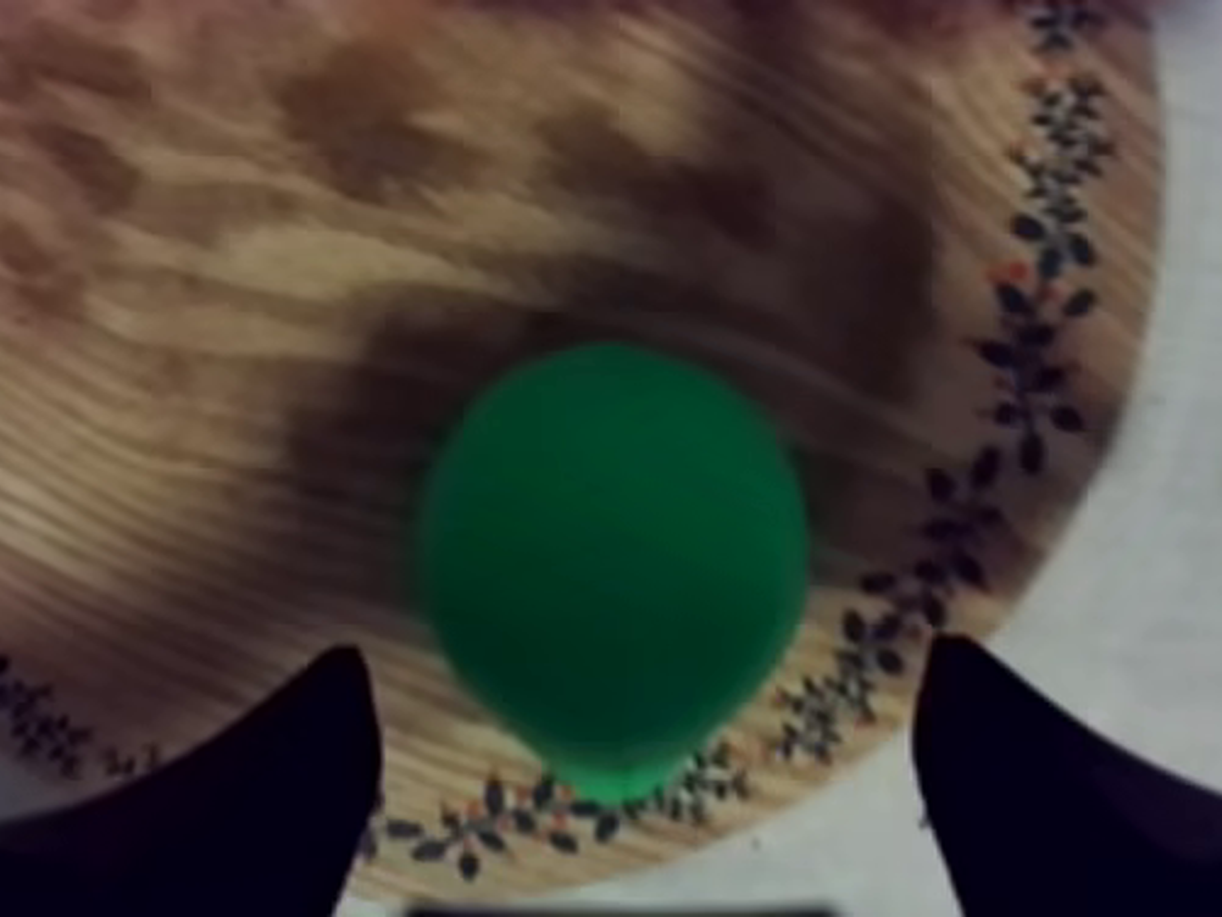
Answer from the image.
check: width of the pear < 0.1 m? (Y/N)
Y.
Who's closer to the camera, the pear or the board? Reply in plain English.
The pear is closer to the camera.
